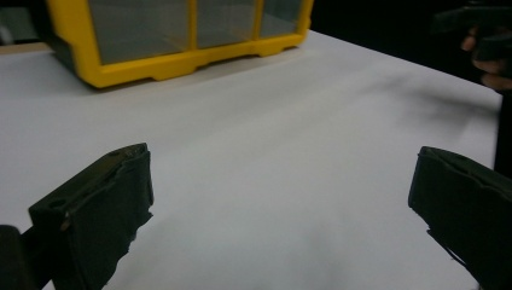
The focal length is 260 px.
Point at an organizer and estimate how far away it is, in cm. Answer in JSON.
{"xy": [181, 61], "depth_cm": 32.2}
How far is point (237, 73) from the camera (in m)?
0.37
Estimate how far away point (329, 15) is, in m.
0.72
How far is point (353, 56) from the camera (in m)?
0.53
